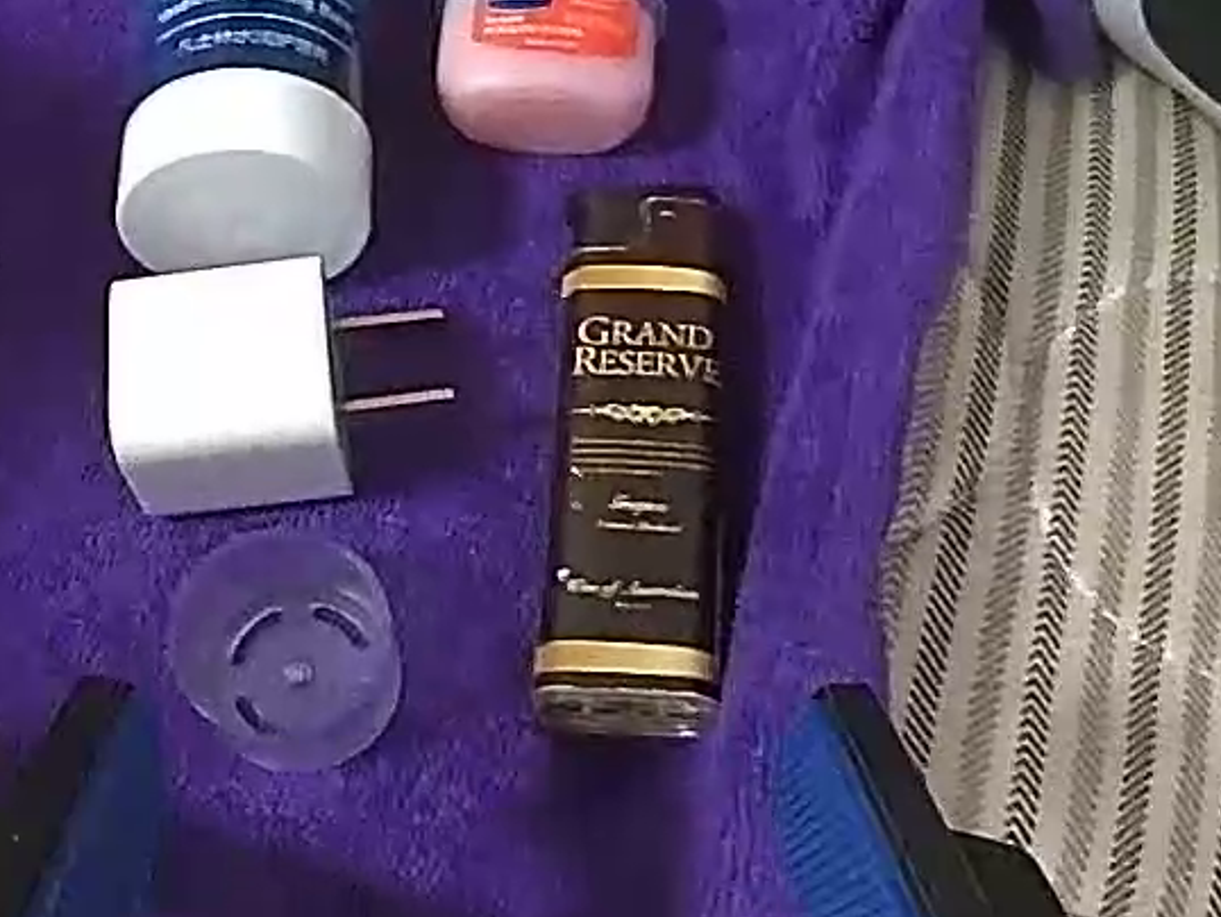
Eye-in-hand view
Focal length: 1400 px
Which side of the image would the brown bottle @ 641,493 move toward on its way to the blue-white bottle @ 255,39, the left or the right?
1. right 2. left
-> 2
Is the white charger positioned on the right or on the left of the pink jar, as seen in the image?
1. right 2. left
-> 2
Tell me whether the brown bottle @ 641,493 needs to go down or up in the image to reach the pink jar.
1. down 2. up
-> 2
Does the brown bottle @ 641,493 measure under 4 cm across?
1. Yes 2. No
-> 1
If the brown bottle @ 641,493 were slid to the blue-white bottle @ 255,39, which way would it move in the image, down or up?
1. down 2. up
-> 2
